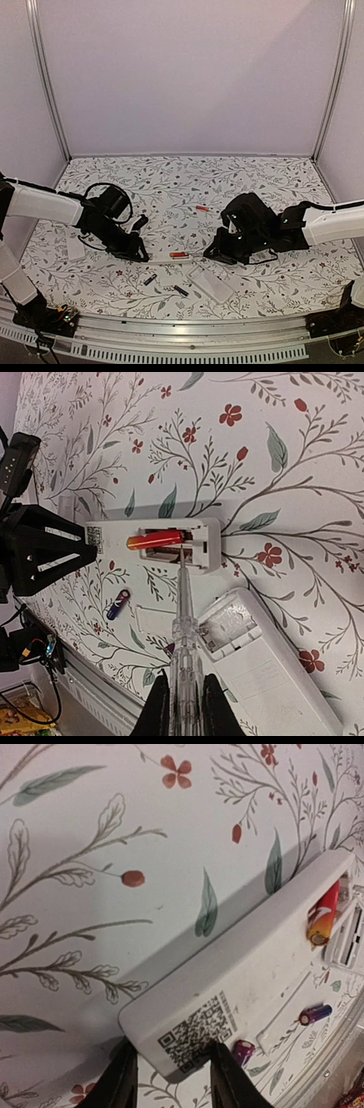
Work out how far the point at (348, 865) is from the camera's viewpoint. ~12.1 cm
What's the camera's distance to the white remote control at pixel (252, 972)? ~9.2 cm
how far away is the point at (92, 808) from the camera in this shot ~7.0 cm
